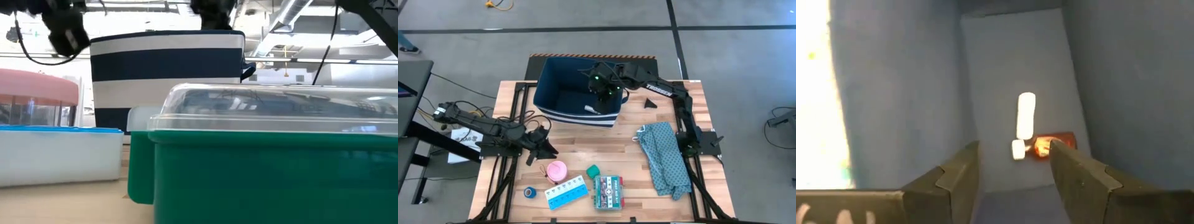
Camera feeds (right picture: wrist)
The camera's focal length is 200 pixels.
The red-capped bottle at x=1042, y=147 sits thirty-four centimetres from the camera.
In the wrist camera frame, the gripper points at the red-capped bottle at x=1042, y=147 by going down.
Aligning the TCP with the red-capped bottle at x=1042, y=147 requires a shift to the right.
